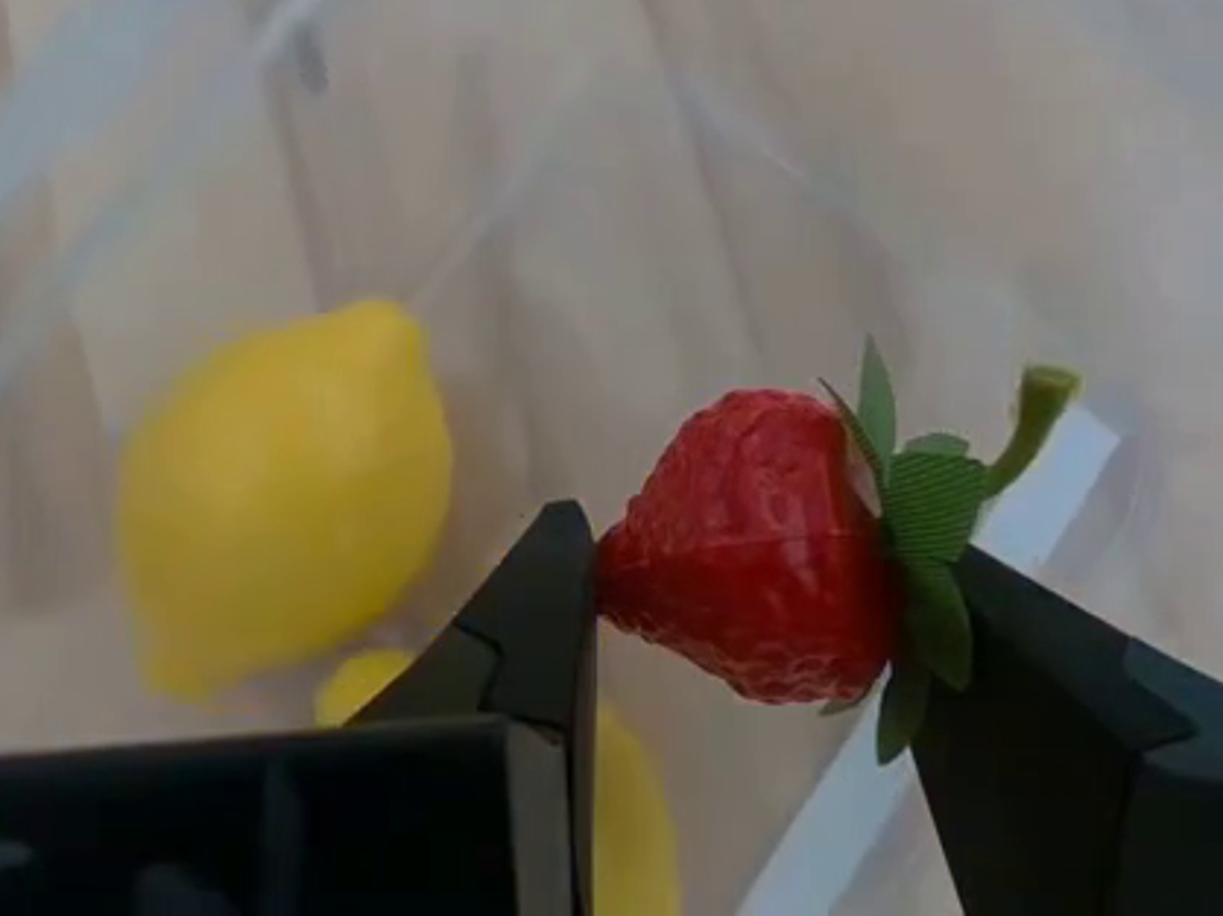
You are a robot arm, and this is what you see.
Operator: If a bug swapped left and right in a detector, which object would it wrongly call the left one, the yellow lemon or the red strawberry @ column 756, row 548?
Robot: the red strawberry
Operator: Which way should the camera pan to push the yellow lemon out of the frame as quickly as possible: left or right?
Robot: right
